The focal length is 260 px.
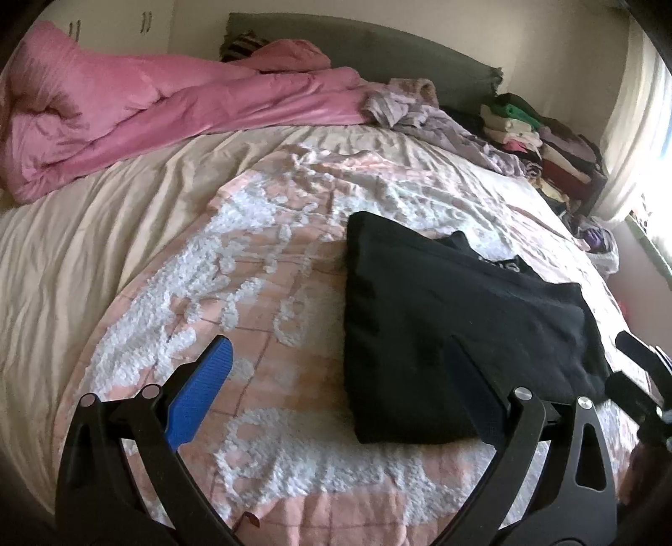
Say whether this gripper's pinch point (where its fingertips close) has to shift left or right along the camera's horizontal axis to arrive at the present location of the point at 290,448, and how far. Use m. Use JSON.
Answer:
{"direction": "left", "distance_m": 0.028}

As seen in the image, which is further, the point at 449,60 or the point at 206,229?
the point at 449,60

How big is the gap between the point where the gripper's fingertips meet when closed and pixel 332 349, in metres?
0.074

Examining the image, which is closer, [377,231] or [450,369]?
[450,369]

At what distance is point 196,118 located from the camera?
495 millimetres

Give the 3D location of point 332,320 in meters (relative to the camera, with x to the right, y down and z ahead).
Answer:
(-0.002, 0.045, 0.216)

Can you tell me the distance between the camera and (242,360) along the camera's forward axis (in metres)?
0.175

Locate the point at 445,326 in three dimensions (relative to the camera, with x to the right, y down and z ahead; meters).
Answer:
(0.092, 0.050, 0.198)

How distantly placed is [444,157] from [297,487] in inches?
32.97

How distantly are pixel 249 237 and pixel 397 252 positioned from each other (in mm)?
153

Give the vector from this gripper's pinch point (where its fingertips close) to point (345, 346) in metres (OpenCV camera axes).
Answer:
(0.008, 0.022, 0.048)

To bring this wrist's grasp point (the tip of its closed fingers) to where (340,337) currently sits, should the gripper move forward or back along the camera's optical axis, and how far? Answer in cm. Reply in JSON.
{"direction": "forward", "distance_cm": 7.6}

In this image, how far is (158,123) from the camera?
0.436 m

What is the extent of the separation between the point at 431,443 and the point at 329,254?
0.197m

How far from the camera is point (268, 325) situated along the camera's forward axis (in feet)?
0.657

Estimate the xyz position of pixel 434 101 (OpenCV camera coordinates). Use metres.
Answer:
(0.621, -1.041, 1.290)

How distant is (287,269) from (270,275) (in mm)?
18

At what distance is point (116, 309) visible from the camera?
16.6 cm

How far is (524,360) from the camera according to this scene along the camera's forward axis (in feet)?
0.619

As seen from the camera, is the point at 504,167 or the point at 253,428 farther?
the point at 504,167

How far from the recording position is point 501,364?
0.596ft

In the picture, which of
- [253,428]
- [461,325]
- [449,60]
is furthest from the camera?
[449,60]

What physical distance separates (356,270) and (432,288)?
75mm

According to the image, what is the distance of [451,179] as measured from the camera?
56.8 centimetres

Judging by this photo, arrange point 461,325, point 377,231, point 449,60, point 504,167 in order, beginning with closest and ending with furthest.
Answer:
1. point 461,325
2. point 377,231
3. point 504,167
4. point 449,60

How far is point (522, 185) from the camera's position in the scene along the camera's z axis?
0.778m

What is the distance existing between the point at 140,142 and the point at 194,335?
1.750ft
